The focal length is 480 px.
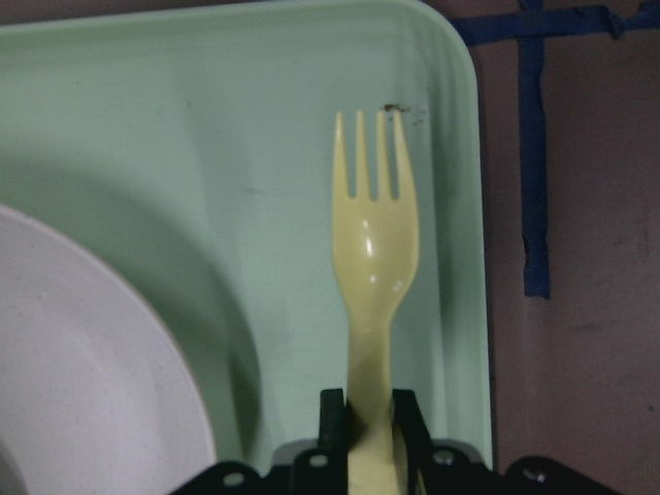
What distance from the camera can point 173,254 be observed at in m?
0.170

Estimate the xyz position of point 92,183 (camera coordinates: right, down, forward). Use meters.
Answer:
(-0.082, -0.023, 0.165)

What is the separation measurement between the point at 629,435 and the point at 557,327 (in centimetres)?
5.4

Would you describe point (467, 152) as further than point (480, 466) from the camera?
Yes

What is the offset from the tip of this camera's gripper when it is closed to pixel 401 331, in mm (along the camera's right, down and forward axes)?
(13, -28, 14)

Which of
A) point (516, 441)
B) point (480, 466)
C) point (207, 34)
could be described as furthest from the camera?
point (516, 441)

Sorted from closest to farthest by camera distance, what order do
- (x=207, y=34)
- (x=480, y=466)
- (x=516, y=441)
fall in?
(x=480, y=466)
(x=207, y=34)
(x=516, y=441)

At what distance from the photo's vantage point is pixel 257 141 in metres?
0.165

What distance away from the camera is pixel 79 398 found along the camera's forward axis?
0.572 feet

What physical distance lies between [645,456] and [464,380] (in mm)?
82

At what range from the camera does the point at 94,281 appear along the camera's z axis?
164 millimetres

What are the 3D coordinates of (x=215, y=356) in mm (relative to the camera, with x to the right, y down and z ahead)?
(-43, 39, 176)

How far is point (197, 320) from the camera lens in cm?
17.4

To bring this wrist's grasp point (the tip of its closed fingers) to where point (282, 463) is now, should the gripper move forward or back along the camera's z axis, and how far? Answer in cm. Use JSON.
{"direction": "back", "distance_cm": 4.4}

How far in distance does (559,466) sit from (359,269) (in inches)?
2.86

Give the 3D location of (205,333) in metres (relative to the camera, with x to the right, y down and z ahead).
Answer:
(-0.046, 0.031, 0.175)

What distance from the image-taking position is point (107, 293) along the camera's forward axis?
164 mm

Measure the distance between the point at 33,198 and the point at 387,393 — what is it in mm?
135

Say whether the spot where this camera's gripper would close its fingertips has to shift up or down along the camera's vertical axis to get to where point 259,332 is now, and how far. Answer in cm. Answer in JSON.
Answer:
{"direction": "up", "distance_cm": 2.7}

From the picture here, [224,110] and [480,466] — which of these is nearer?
[480,466]

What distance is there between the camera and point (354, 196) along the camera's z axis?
154mm

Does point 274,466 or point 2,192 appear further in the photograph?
point 2,192

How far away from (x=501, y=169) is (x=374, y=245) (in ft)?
0.188

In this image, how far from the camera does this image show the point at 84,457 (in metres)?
0.177

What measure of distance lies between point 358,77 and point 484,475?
126 millimetres

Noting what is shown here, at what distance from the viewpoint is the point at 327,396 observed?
15.2cm

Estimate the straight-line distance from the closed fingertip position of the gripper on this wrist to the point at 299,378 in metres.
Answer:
0.031
